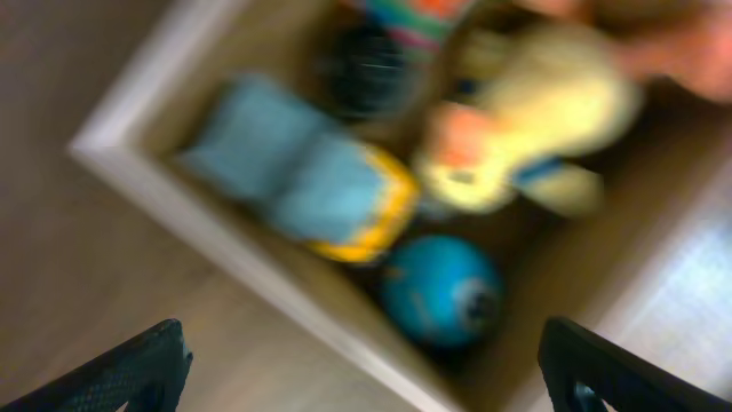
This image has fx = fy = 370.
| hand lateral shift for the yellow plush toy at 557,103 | 9 cm right. |
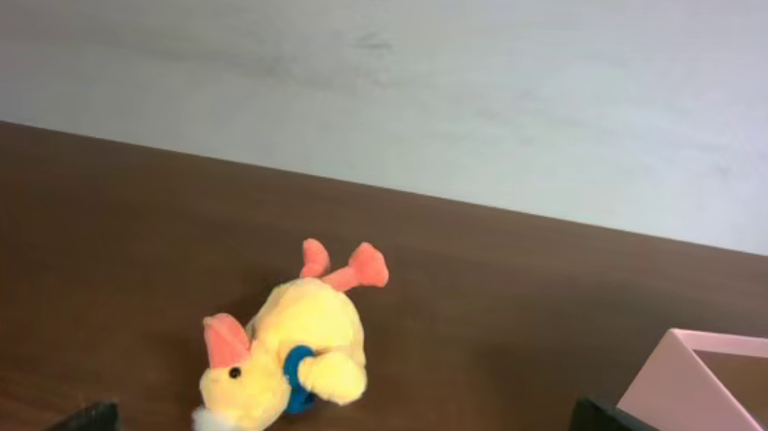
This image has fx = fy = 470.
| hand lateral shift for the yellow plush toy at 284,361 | 4 cm left. |
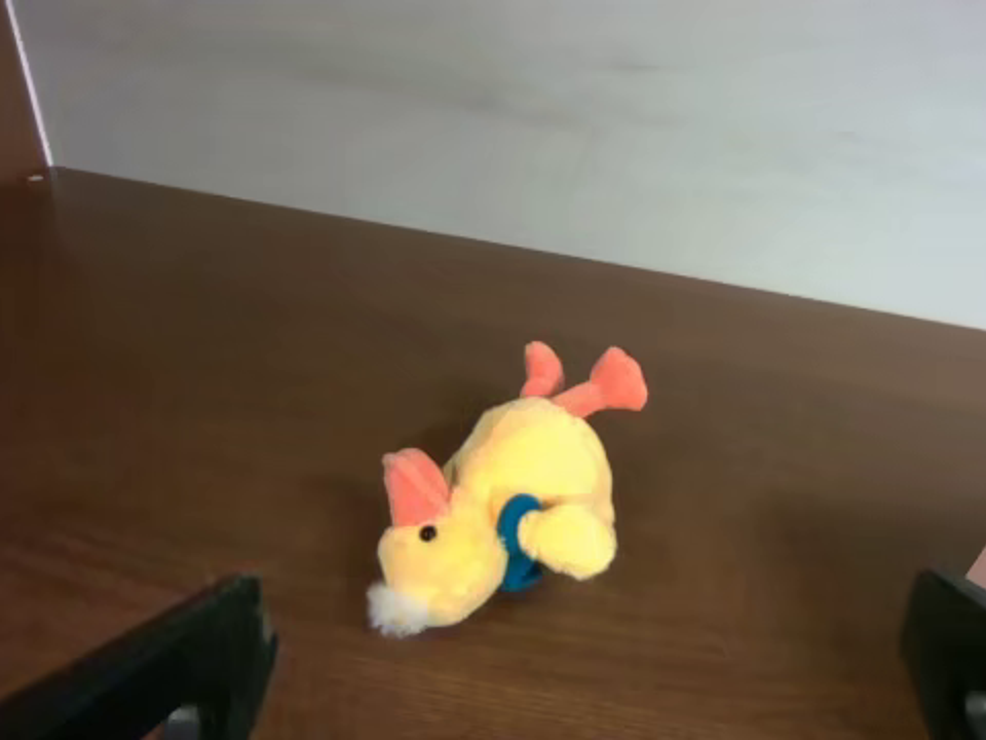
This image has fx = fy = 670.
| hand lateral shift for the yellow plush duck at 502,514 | 4 cm left. |
